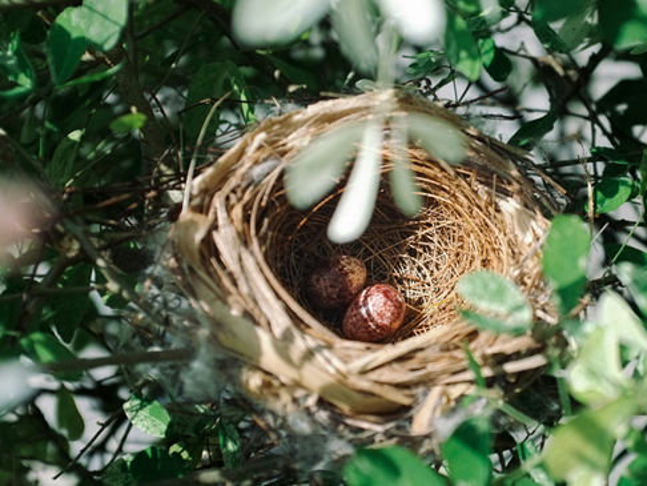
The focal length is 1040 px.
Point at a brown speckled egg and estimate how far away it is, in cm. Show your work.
Pixel: (374, 313)
Opposite edges: (345, 336), (401, 294)
Size in the image = √((401 - 345)² + (336 - 294)²) = 70 px
True size ≈ 2.5 cm
Depth = focal length × true size / size in the image = 1040 × 2.5 / 70 = 37.1 cm
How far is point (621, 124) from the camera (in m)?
0.38
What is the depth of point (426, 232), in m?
0.38
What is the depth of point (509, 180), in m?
0.32
